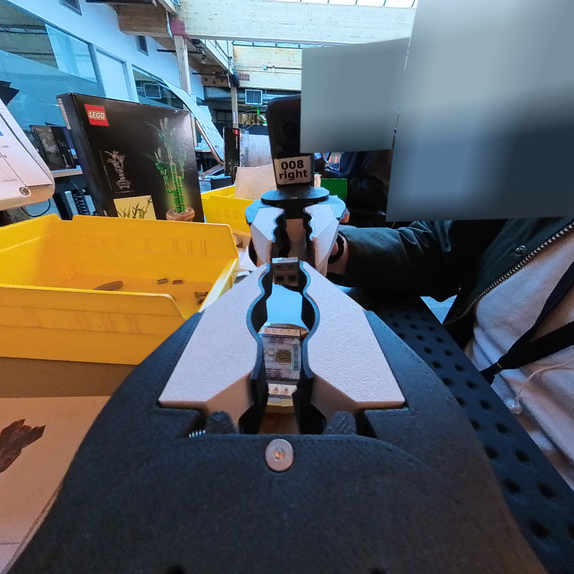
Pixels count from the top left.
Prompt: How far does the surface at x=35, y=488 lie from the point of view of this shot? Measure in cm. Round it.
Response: 16cm

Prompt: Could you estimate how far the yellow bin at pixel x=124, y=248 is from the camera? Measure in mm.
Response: 396mm

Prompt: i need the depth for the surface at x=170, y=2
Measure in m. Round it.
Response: 4.33m

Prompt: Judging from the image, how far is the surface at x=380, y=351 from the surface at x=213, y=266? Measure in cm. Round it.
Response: 37cm

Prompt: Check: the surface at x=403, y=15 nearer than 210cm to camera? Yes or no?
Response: no

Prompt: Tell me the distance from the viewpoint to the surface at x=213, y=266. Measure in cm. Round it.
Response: 41cm

